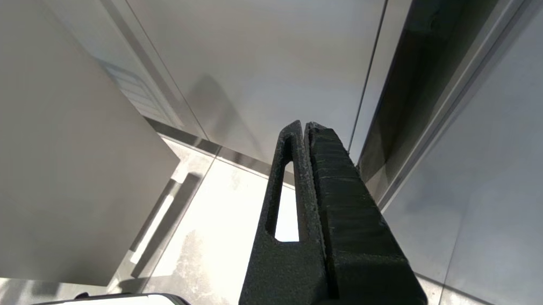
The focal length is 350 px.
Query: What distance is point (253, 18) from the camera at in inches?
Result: ~13.8 inches
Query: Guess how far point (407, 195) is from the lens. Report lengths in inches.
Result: ~13.9 inches
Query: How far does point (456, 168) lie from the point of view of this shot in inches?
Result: ~10.5 inches
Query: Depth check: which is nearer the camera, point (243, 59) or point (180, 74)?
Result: Point (243, 59)
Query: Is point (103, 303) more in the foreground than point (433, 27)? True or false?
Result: False
